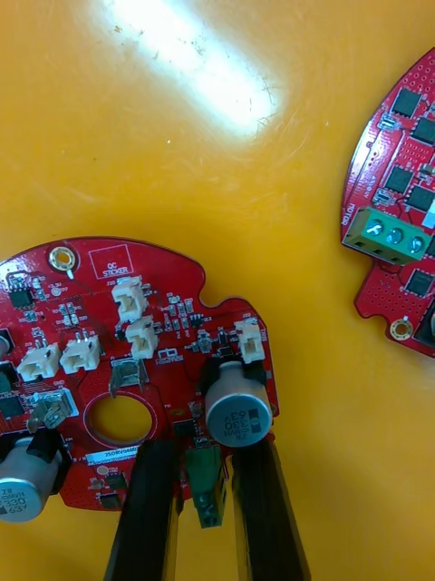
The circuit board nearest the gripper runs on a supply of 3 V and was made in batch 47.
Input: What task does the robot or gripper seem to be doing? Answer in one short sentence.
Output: It seems to be handling or fitting a green connector at the edge of a circuit board.
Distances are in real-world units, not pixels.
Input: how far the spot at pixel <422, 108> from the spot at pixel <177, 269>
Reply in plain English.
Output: Estimated: 7.5 centimetres.
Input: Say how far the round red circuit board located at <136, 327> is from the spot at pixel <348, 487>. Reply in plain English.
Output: About 9.0 centimetres.
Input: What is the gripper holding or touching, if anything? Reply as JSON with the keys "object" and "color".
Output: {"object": "connector or terminal block", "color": "green"}
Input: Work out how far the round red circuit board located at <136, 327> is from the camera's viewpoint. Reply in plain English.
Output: I'd estimate 8.6 centimetres.
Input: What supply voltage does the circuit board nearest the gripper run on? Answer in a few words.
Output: 3 V
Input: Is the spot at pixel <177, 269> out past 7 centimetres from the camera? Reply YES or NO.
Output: YES
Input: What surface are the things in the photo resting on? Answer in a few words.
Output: A shiny yellow-orange surface
